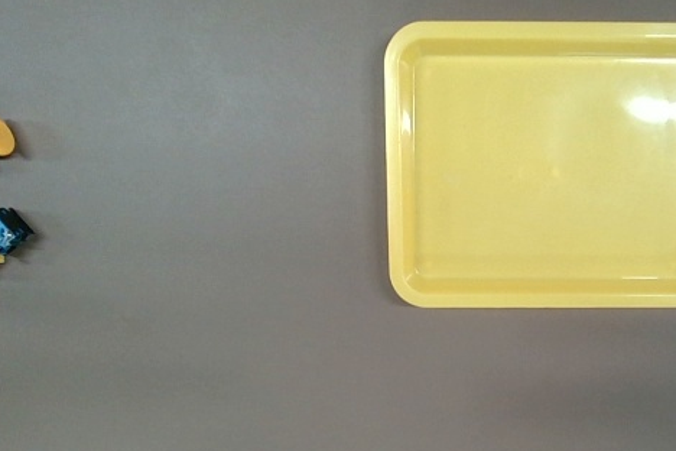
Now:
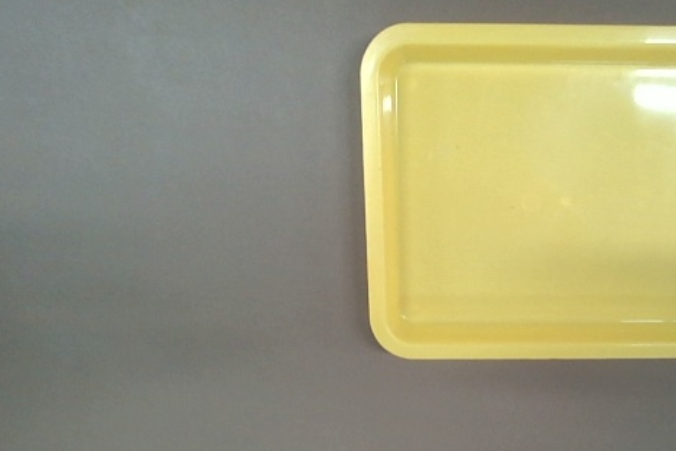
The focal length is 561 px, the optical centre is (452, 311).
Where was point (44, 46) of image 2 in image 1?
[124, 44]
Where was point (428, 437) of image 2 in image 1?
[439, 382]
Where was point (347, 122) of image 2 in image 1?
[372, 105]
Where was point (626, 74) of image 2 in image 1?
[606, 64]
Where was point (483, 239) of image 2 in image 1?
[486, 205]
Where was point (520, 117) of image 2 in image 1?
[517, 101]
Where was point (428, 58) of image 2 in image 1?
[440, 51]
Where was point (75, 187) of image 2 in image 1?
[143, 160]
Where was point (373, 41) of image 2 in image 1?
[395, 36]
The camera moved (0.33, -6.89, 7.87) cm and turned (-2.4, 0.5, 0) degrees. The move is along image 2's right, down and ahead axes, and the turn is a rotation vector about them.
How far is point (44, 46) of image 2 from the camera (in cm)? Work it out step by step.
Same point in image 1: (124, 44)
Lens distortion: small
Corrected for the turn = (124, 44) rotated by (2.4, -0.5, 0) degrees = (110, 13)
Parallax in x = 110 - 44 = 66 px
Pixels from centre = 110 - 452 = -342 px
Depth = (focal length * move right - pixels from centre * move ahead) / parallax = (561 * 0.33 - (-342) * 7.87) / 66 = (185.13 - (-2691.54)) / 66 = 2876.67 / 66 = 43.6 cm
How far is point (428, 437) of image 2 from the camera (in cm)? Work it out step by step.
Same point in image 1: (439, 382)
Lens distortion: small
Corrected for the turn = (439, 382) rotated by (2.4, -0.5, 0) degrees = (434, 358)
Parallax in y = 358 - 437 = -79 px
Pixels from centre = 358 - 311 = 47 px
Depth = (focal length * move down - pixels from centre * move ahead) / parallax = (561 * (-6.89) - 47 * 7.87) / (-79) = (-3865.29 - 369.89) / (-79) = -4235.18 / (-79) = 53.6 cm
